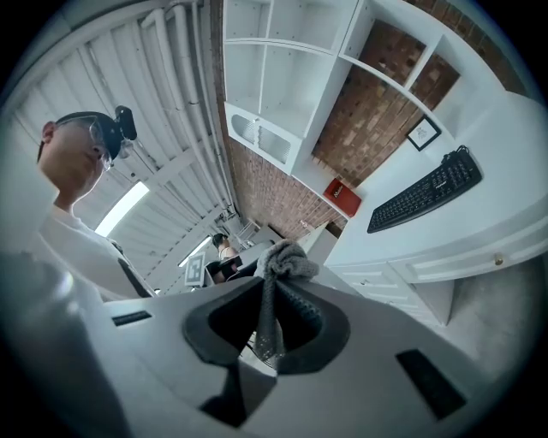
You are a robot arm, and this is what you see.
Q1. How far into the scene is pixel [342, 238], counting from the camera? Round it.
A1. About 2 ft.

Q2. What distance separates pixel [321, 219] from the camera? Round it.
A2. About 5 ft.

Q3. i need the depth for pixel [175, 246]
Round it.
A3. About 10 ft.

Q4. what is distance of pixel [219, 117] to the camera
Round it.
A4. About 5 ft.

Q5. How far off is pixel [163, 222] from whoever took this picture? Round it.
A5. About 7 ft.

Q6. Tell which is farther away: pixel [205, 188] or pixel [246, 287].
A6. Pixel [205, 188].

